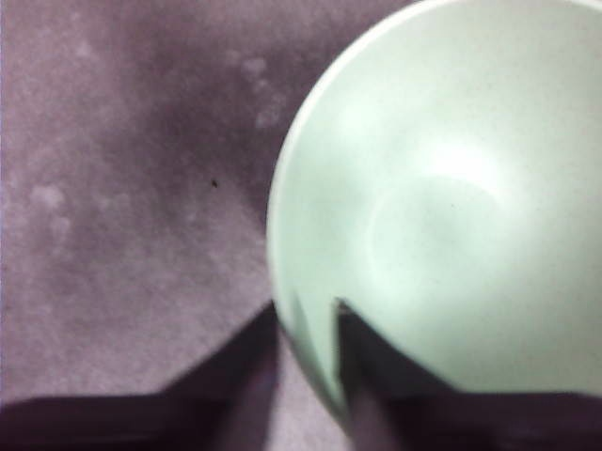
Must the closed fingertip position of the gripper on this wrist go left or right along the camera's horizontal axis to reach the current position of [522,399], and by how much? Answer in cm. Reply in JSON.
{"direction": "right", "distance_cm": 2.9}

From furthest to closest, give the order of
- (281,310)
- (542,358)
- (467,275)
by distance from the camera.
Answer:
1. (467,275)
2. (542,358)
3. (281,310)

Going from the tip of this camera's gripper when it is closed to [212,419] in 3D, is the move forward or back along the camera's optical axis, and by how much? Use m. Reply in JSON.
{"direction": "back", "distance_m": 0.063}

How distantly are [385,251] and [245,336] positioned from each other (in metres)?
0.101

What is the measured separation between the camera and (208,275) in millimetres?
226

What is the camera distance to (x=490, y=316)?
0.180 metres

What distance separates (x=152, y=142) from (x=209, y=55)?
0.188 ft

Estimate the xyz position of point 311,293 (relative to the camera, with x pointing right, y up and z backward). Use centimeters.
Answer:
(0.1, -2.3, -14.8)

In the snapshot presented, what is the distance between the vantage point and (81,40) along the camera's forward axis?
0.232m

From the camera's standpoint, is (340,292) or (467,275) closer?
(340,292)

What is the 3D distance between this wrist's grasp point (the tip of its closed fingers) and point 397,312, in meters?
0.064

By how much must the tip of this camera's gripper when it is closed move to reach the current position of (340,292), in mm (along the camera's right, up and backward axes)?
(13, 1, -36)

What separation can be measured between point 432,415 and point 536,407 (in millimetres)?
13

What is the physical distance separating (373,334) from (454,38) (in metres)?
0.103

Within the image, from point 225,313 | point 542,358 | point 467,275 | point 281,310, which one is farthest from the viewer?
point 225,313

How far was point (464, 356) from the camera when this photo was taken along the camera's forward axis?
6.73 inches

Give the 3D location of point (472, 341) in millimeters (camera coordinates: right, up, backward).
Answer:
(67, -47, -175)

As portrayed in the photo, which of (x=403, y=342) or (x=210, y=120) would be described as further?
(x=210, y=120)

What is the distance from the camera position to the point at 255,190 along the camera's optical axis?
0.764 ft

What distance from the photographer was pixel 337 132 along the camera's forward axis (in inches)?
6.04

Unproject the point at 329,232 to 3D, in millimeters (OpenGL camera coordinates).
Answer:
(8, -2, -167)

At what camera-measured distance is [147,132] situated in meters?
0.231

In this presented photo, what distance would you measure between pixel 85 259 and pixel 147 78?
10.2cm

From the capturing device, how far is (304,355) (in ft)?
0.395

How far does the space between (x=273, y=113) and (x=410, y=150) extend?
0.088m

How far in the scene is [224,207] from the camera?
0.757ft
